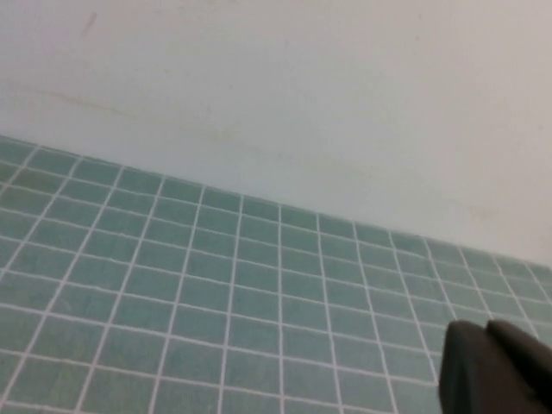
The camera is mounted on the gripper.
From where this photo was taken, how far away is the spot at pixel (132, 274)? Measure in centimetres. Around 49.2 cm.
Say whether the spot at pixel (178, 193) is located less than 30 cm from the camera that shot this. no
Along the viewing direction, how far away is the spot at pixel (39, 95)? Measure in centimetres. Estimated at 59.6 cm.
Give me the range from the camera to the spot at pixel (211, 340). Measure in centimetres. Roughly 45.3 cm.
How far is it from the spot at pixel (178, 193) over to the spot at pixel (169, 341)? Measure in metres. It comes to 0.232 m.
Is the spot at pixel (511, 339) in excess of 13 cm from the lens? no
